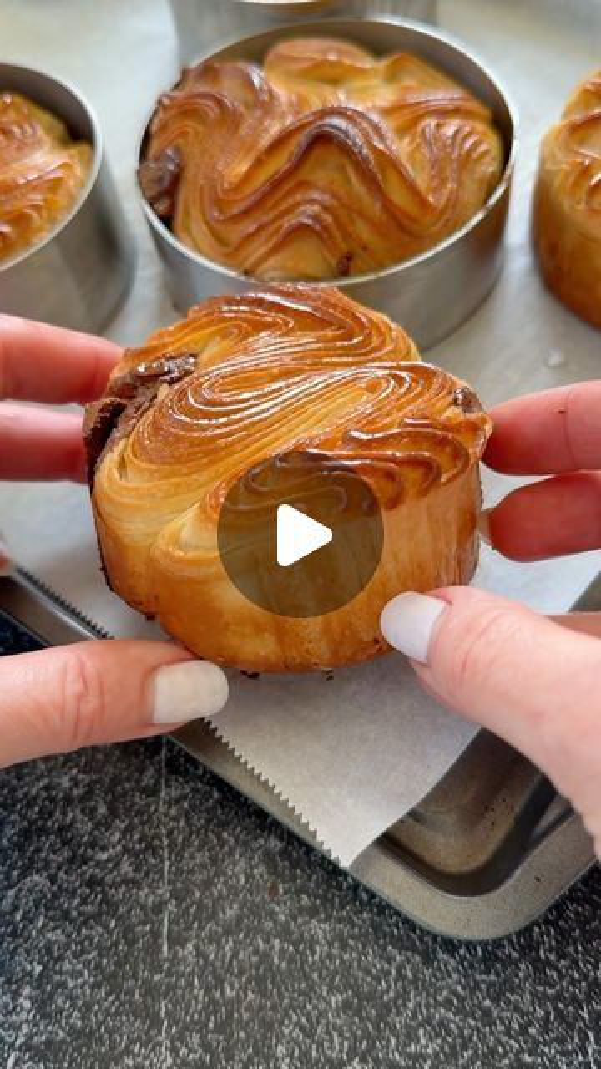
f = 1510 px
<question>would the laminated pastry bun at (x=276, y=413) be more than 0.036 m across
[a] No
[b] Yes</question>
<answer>[b]</answer>
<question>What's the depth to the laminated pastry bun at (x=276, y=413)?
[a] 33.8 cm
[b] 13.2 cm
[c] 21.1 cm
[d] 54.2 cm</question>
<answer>[a]</answer>
